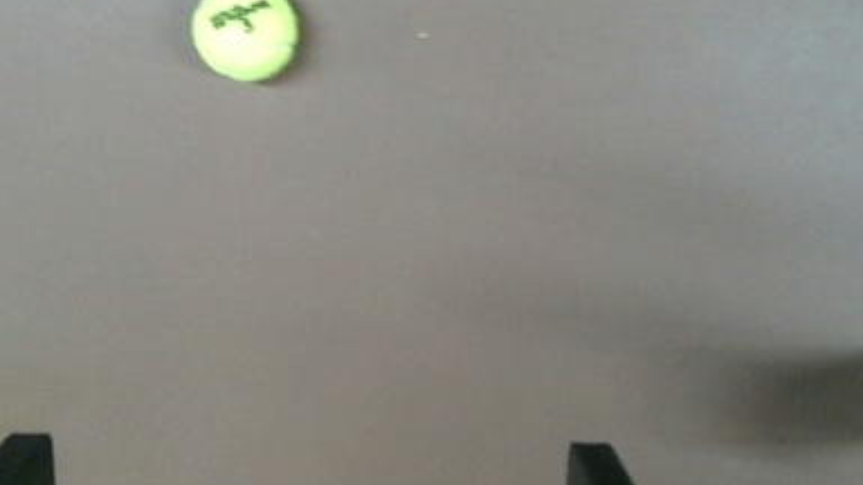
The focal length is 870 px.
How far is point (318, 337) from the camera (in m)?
0.662
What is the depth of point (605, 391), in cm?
66.1
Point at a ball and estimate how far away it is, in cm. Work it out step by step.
Pixel: (248, 23)
Edges: (192, 31), (297, 31)
Size in pixels = 297 - 192 = 105 px
Actual size ≈ 7.0 cm
Depth = focal length · actual size / size in pixels = 870 · 7.0 / 105 = 58.0 cm
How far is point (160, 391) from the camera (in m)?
0.672
